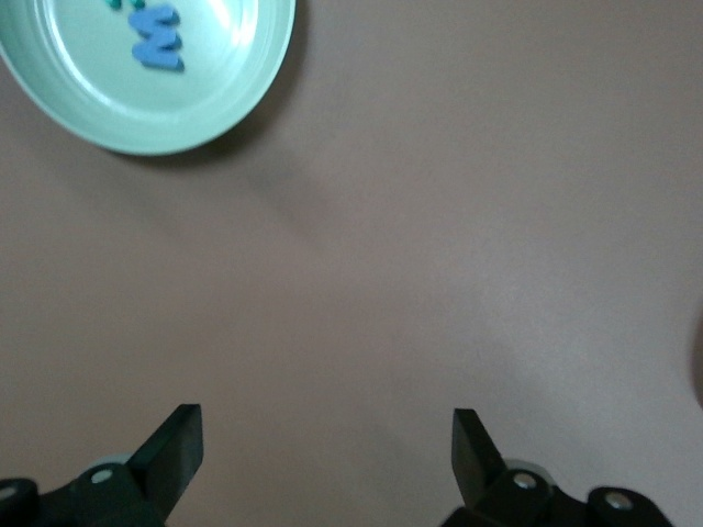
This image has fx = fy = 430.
So how much further back is the surface at (406, 495) than the surface at (533, 45), then?

7.4 centimetres

What depth would a depth sensor at the camera report for the surface at (119, 332)?

33.6 centimetres

depth from camera for the surface at (133, 63)

29.1 centimetres

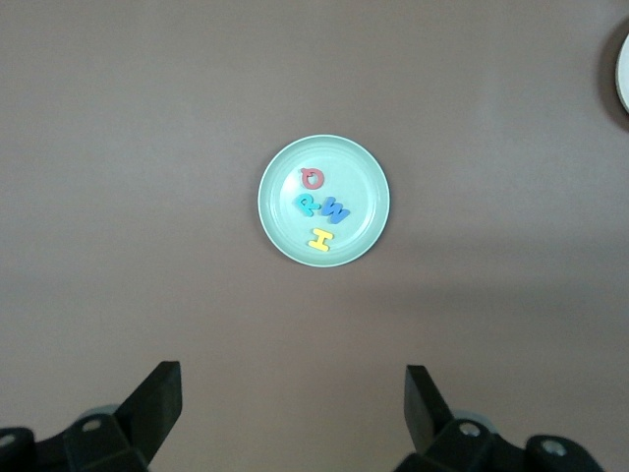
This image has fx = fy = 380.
What depth would a depth sensor at the camera report for the surface at (232, 163)?

59.5 centimetres

depth from camera for the surface at (270, 167)

57.4 centimetres

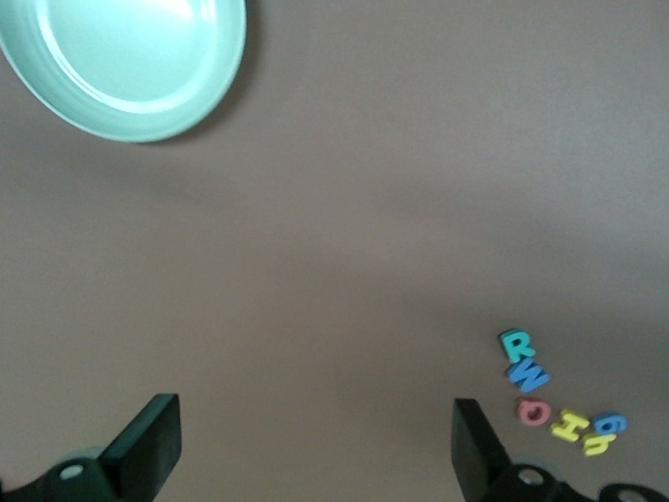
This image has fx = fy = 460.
What depth would a depth sensor at the camera report for the surface at (245, 150)?

41.8 centimetres

depth from camera for the surface at (86, 388)

50.1 centimetres

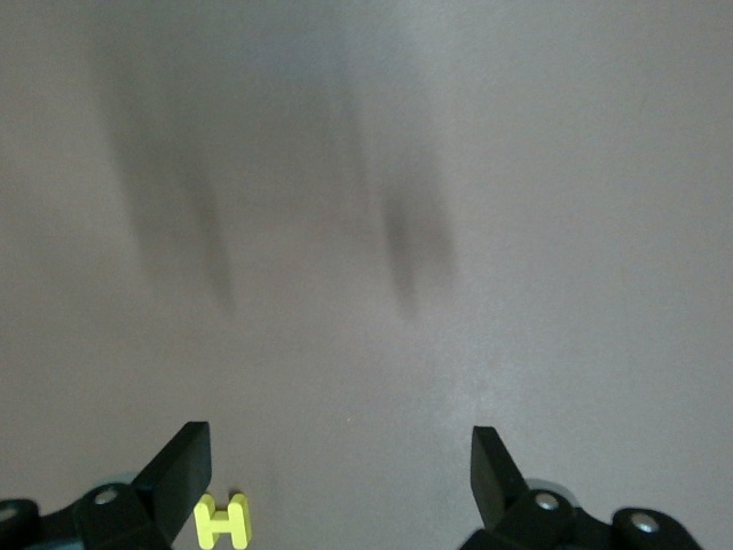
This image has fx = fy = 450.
What depth would a depth sensor at the camera report for the surface at (318, 418)?

24.8 centimetres

depth from camera for the surface at (441, 510)

25.6 centimetres

